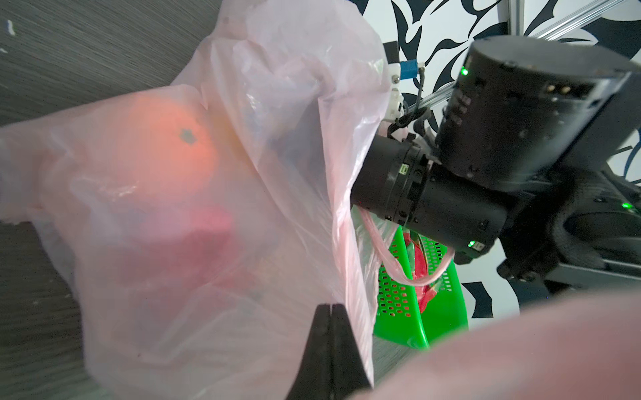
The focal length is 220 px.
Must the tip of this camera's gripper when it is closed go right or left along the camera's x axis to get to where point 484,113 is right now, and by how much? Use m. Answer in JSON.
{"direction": "right", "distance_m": 0.080}

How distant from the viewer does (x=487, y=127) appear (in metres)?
0.115

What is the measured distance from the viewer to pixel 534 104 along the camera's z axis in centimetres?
10.0

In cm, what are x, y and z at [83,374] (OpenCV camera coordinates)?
(-13.6, 9.5, 12.4)

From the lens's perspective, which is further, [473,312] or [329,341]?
[473,312]

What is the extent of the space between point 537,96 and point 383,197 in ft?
0.297

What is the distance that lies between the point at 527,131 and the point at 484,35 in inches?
32.65

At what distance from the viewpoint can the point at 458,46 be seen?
2.358 ft

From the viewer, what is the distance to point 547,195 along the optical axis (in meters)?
0.132

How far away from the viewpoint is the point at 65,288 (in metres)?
0.125

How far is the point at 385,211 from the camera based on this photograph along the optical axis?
0.529 feet

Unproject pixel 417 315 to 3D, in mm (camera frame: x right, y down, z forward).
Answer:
(106, 138, 265)

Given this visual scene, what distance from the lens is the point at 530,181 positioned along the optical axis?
12.4 cm

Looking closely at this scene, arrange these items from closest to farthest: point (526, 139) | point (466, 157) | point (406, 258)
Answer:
point (526, 139) → point (466, 157) → point (406, 258)

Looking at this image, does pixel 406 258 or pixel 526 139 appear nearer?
pixel 526 139

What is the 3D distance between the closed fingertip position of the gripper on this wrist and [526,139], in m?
0.124

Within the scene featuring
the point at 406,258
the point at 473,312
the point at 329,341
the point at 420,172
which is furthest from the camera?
the point at 473,312

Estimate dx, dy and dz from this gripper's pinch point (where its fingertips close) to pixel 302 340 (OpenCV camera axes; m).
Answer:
(-0.018, 0.054, 0.073)

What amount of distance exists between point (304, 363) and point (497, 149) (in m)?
0.128

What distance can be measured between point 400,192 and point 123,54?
0.240 m

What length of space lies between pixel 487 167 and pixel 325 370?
0.124 m

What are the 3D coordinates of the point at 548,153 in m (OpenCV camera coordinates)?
(0.112, -0.018, 0.113)

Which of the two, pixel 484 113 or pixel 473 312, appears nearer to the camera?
pixel 484 113

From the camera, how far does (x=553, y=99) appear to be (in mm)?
96

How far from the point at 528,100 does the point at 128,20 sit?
0.296 meters

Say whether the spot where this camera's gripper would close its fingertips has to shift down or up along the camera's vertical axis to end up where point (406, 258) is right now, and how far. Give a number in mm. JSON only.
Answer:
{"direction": "down", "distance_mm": 27}

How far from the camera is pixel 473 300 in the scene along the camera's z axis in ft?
2.377
